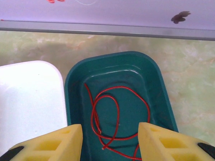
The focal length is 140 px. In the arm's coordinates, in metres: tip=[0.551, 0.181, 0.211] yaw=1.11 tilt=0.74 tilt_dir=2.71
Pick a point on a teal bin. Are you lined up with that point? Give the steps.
Teal bin: at (114, 59)
Going straight down, the gripper lands at: (112, 122)
Gap right in the picture ≈ 0.006 m
Gap up in the picture ≈ 0.111 m
Picture right, in the arm's axes = (cos(yaw), sin(yaw)) = (cos(1.11), sin(1.11)) = (0.445, 0.896)
Picture up, in the arm's axes = (-sin(yaw), cos(yaw)) = (-0.896, 0.445)
Move = gap right × picture right + gap up × picture up = 0.006 × (0.445, 0.896) + 0.111 × (-0.896, 0.445) = (-0.097, 0.055) m
Target = tip + move = (0.551, 0.181) + (-0.097, 0.055) = (0.454, 0.236) m
Distance to move = √((-0.097)² + 0.055²) = 0.112 m
Lined up (within 0.02 m)? 0.112 ≥ 0.02, so no
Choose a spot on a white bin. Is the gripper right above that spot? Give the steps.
White bin: at (24, 96)
Going straight down, the gripper lands at: (112, 122)
Gap right in the picture ≈ -0.183 m
Gap up in the picture ≈ 0.054 m
Picture right, in the arm's axes = (cos(yaw), sin(yaw)) = (cos(1.11), sin(1.11)) = (0.445, 0.896)
Picture up, in the arm's axes = (-sin(yaw), cos(yaw)) = (-0.896, 0.445)
Move = gap right × picture right + gap up × picture up = -0.183 × (0.445, 0.896) + 0.054 × (-0.896, 0.445) = (-0.130, -0.140) m
Target = tip + move = (0.551, 0.181) + (-0.130, -0.140) = (0.421, 0.041) m
Distance to move = √((-0.130)² + (-0.140)²) = 0.191 m
Lined up (within 0.02 m)? 0.191 ≥ 0.02, so no
